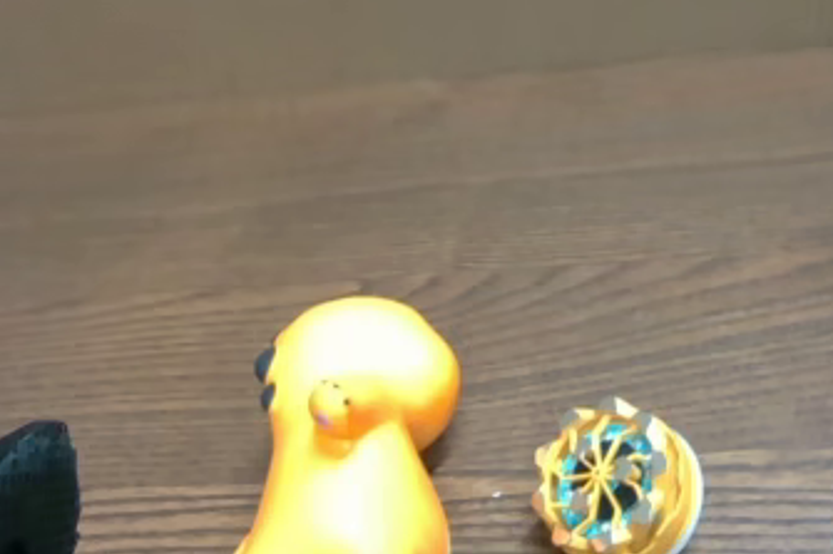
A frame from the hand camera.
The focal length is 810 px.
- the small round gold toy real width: 0.050m
